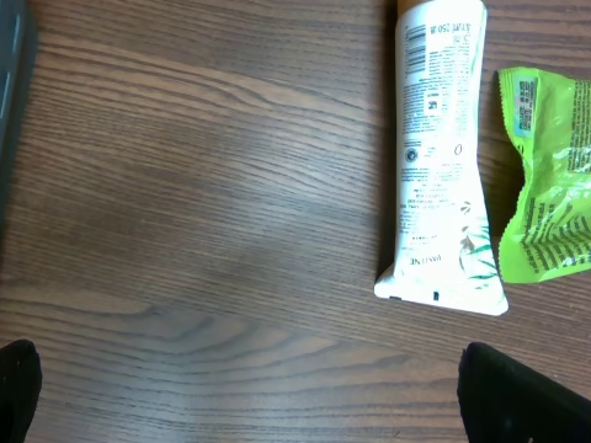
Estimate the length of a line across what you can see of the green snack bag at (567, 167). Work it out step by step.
Real span ~ 12.6 cm
Edges: (567, 77), (568, 273)
Span in pixels = sqrt((568 - 567)**2 + (273 - 77)**2) = 196 px
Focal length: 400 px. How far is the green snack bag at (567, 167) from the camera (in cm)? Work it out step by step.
Distance = focal length * real span / span in pixels = 400 * 12.6 / 196 = 25.7 cm
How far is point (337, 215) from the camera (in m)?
0.274
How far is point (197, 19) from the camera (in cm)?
26.2
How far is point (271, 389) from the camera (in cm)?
28.4
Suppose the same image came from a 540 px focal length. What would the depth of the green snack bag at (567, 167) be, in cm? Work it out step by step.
Distance = focal length * real span / span in pixels = 540 * 12.6 / 196 = 34.7 cm
